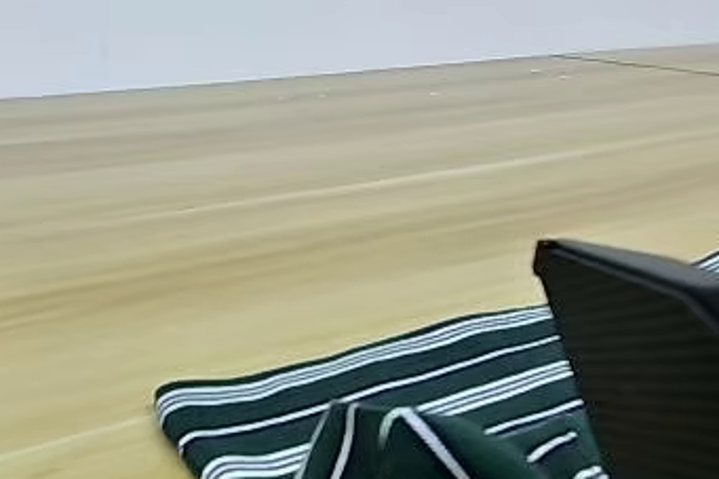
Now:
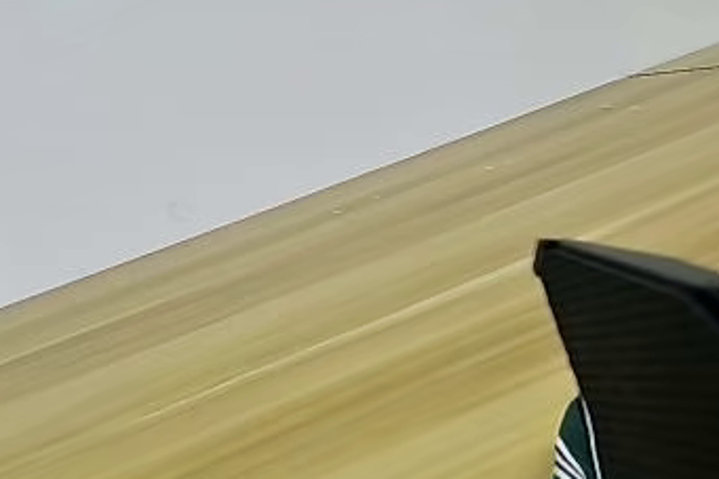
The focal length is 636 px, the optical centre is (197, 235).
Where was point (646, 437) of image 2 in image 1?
on the gripper
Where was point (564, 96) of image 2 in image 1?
[501, 53]
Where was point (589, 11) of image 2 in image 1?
out of view
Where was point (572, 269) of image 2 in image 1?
on the gripper
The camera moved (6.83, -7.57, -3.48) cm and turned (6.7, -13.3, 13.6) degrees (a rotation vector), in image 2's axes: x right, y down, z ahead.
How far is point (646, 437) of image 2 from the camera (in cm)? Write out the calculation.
Same point in image 1: it moves with the camera, so can't triangulate
Estimated depth ≈ 6.9 cm
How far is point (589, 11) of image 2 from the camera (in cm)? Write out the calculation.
Same point in image 1: out of view, so can't triangulate
Estimated depth ≈ 72.4 cm
